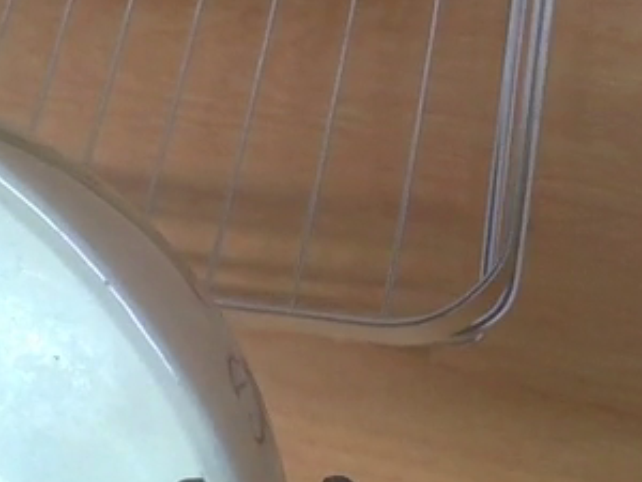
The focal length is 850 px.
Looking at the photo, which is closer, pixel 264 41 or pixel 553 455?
pixel 553 455

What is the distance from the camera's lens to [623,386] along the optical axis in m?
0.252

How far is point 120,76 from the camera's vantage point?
343 millimetres

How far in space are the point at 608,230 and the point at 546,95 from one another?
0.052m

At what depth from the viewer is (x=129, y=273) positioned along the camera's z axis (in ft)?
0.254

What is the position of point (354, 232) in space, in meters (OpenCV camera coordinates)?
(0.011, -0.003, 0.292)

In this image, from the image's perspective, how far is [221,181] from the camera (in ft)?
1.026

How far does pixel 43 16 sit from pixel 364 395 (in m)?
0.224

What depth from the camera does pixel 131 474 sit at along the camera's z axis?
0.122m

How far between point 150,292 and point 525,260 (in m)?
0.208

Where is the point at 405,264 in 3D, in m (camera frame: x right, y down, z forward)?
(0.028, 0.008, 0.283)

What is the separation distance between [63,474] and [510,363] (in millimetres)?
168

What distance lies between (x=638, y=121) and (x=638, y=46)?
0.028m

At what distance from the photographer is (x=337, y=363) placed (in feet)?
0.911

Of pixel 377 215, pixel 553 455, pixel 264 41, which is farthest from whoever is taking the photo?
pixel 264 41

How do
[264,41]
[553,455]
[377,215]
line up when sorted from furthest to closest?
[264,41] > [377,215] > [553,455]

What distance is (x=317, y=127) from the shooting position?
0.309 m

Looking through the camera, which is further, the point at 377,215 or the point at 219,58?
the point at 219,58

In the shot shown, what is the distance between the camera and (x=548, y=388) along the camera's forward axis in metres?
0.258

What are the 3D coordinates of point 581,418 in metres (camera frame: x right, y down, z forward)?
(0.076, 0.052, 0.252)

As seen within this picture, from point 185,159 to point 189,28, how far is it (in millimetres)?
59

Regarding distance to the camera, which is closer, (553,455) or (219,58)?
(553,455)

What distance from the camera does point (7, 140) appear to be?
84mm
